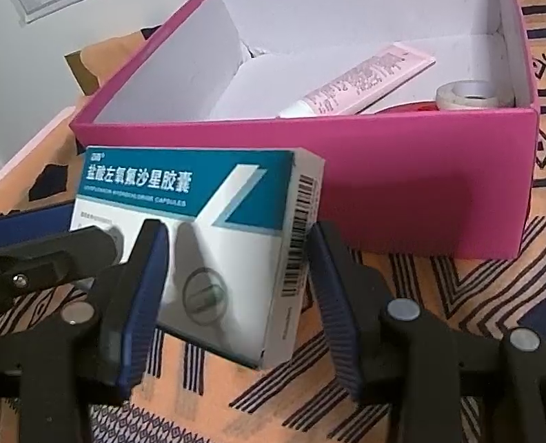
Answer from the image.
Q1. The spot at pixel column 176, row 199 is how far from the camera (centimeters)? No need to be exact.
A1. 14 cm

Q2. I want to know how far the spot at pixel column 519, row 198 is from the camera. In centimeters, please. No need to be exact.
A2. 17 cm

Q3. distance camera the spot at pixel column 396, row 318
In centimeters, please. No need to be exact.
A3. 8 cm

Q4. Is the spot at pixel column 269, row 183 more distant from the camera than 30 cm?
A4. No

